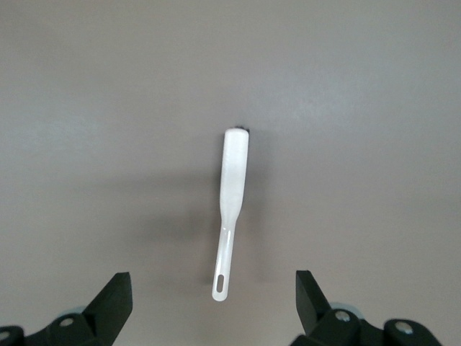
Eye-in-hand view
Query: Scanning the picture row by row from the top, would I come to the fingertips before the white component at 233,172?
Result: No.
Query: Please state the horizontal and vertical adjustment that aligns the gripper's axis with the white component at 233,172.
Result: The end effector points straight at the white component at 233,172 after shifting 1.5 cm to the right and 2.8 cm up.
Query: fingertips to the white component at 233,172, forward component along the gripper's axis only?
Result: Depth-wise, along the approach, the white component at 233,172 lies in front of the fingers by 29.6 cm.
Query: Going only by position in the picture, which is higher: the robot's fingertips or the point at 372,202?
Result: In the picture, the point at 372,202 appears higher than the robot's fingertips.
